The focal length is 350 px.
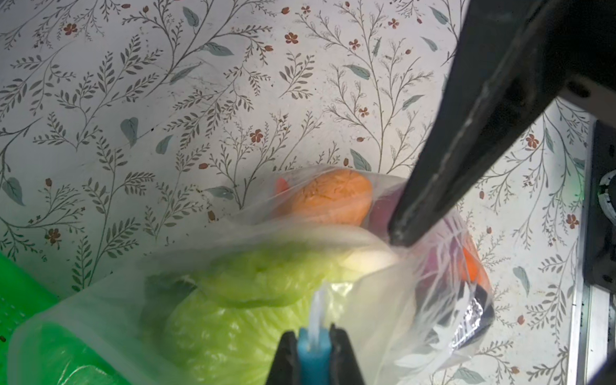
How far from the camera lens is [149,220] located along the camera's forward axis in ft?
1.175

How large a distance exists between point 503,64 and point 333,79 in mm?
348

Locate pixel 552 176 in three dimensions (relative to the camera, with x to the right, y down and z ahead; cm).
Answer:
(28.7, -1.9, 41.1)

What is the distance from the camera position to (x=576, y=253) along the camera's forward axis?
395 millimetres

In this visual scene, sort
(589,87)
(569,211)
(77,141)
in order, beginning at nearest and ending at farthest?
(589,87) < (77,141) < (569,211)

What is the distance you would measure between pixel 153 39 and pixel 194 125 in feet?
0.383

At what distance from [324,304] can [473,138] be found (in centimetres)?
5.6

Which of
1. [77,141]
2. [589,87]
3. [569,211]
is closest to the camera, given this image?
[589,87]

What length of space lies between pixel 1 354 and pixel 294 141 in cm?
31.4

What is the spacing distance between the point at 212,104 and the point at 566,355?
440 millimetres

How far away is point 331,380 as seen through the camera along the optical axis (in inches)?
3.21

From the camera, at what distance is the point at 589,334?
0.377 metres

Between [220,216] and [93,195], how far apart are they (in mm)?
128

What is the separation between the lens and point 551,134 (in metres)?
0.424

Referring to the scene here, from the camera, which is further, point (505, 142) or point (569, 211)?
point (569, 211)

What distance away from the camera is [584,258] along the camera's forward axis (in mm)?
393

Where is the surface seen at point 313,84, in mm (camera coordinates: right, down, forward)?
(6, -121, 408)

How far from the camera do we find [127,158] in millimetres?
368

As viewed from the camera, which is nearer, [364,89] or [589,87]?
[589,87]

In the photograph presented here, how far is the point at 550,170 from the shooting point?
0.413 m

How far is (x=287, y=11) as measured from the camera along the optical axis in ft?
1.400

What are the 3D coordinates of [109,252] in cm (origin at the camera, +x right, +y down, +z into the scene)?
(-19.0, 5.1, 34.8)

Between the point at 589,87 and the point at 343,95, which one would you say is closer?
the point at 589,87
